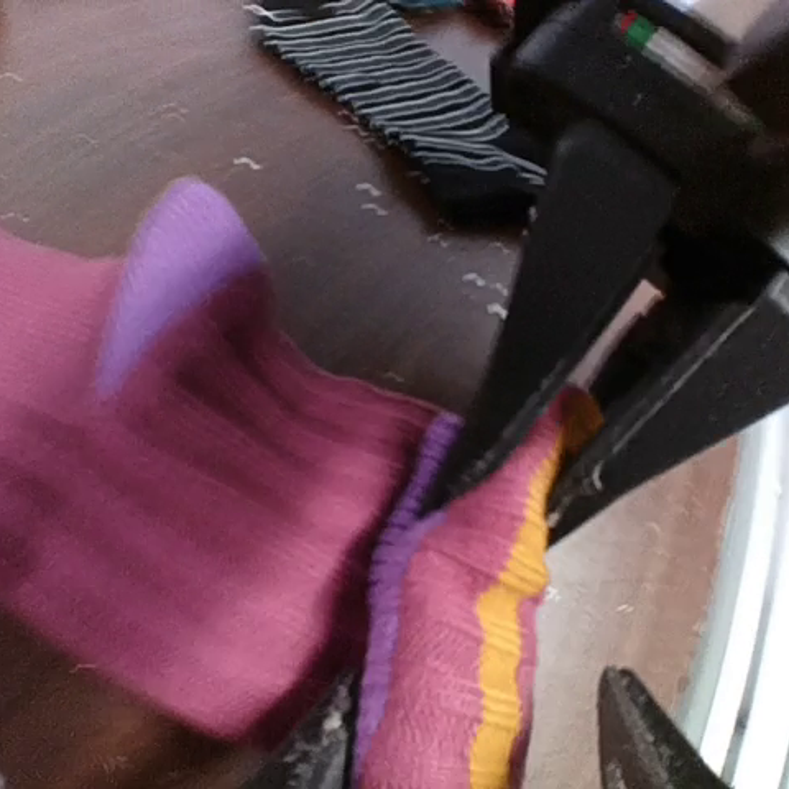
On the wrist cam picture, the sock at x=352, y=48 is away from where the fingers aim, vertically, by 0.147 meters up.
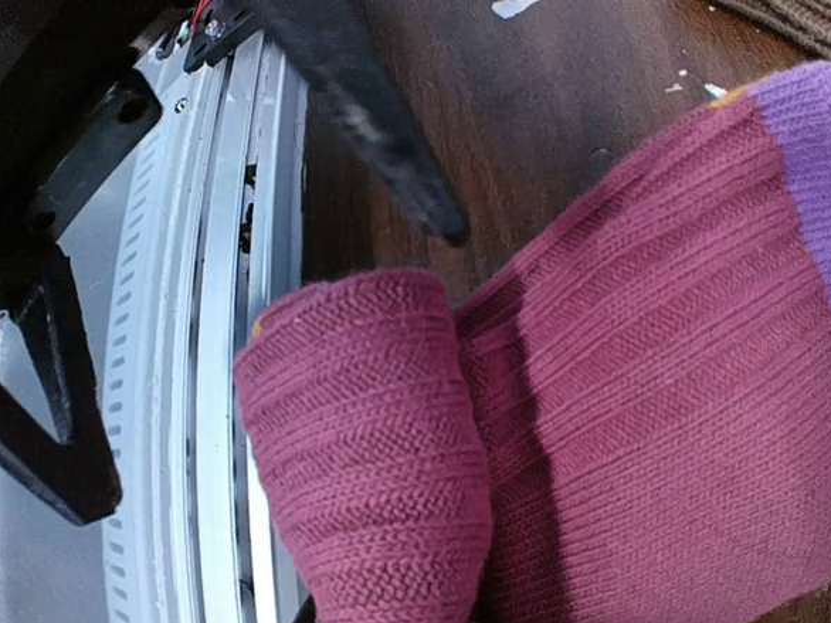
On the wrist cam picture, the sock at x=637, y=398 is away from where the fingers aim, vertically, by 0.050 meters up.
